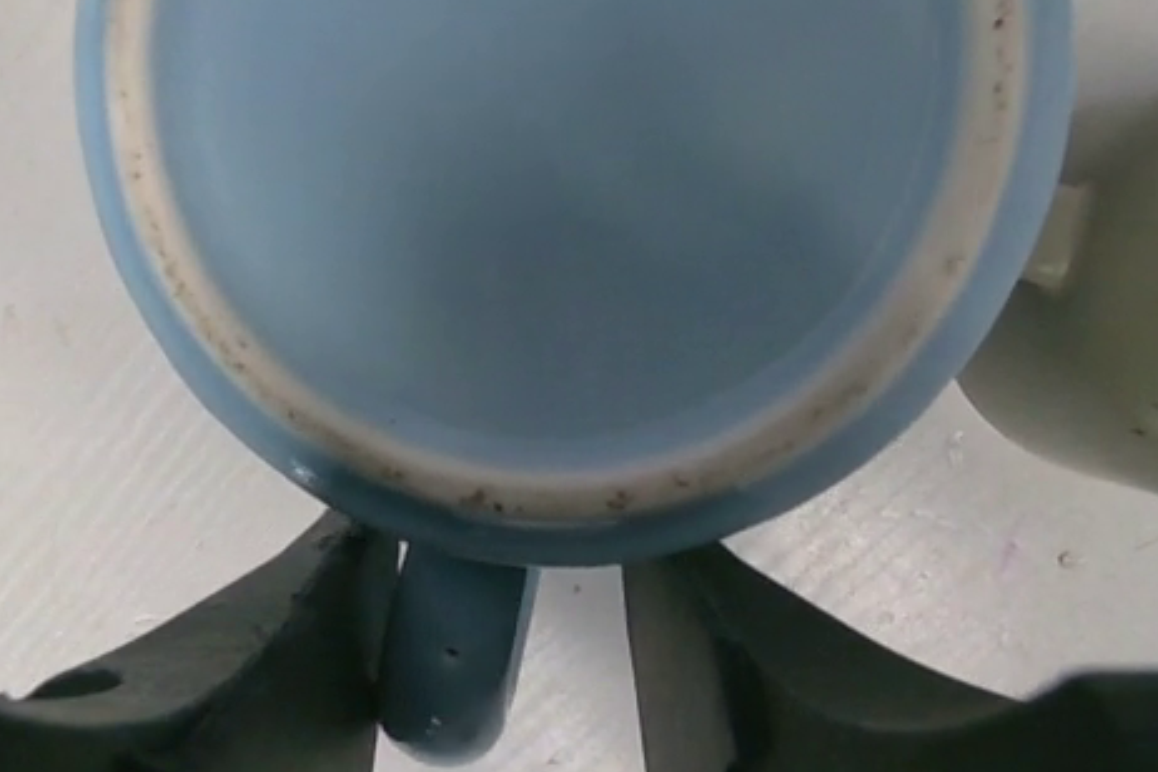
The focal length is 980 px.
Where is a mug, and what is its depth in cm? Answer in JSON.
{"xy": [1149, 357], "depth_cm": 12.2}
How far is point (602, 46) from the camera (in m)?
0.099
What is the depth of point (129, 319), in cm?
19.2
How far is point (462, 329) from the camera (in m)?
0.102
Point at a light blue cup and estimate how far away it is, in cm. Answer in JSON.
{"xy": [575, 144], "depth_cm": 10.0}
